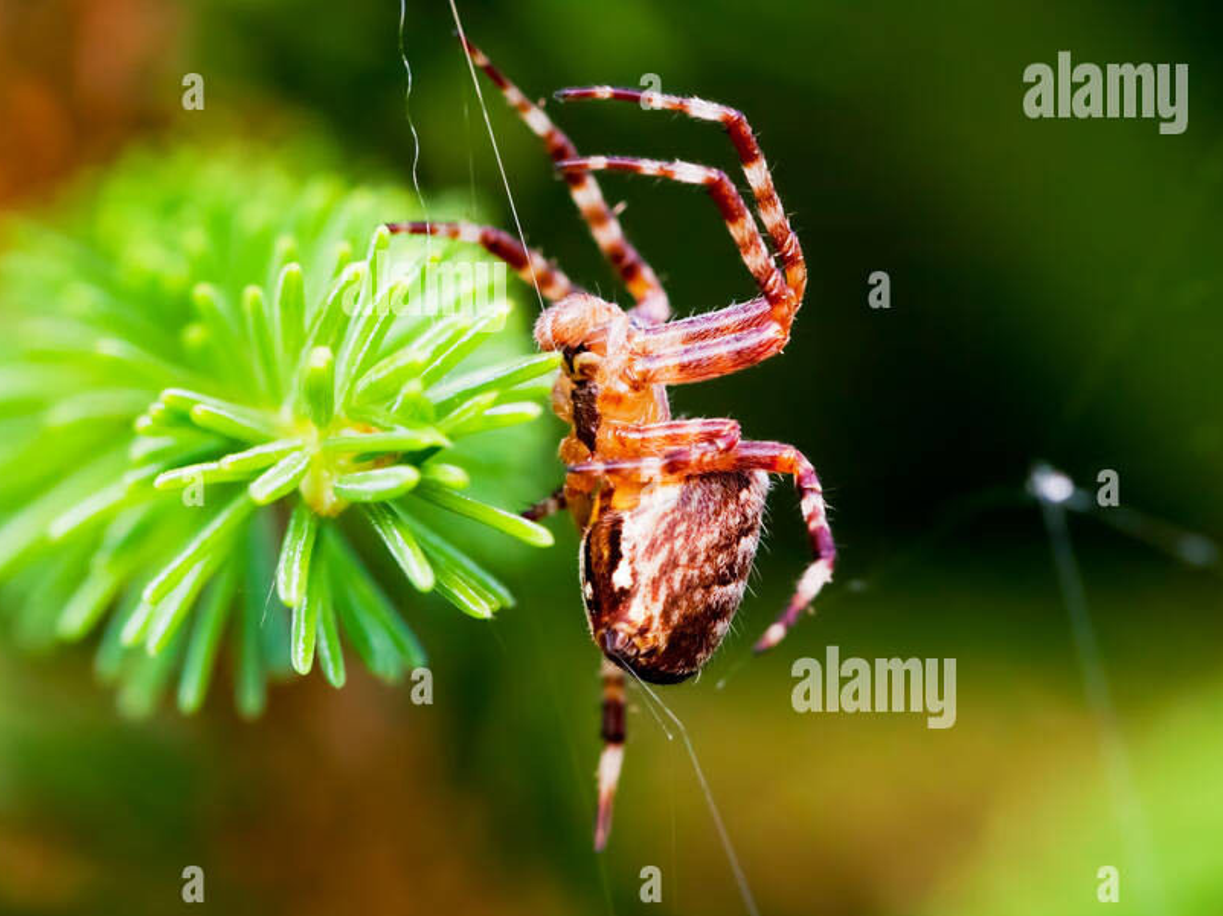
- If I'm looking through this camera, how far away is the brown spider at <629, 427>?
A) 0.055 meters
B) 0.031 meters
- A) 0.055 meters
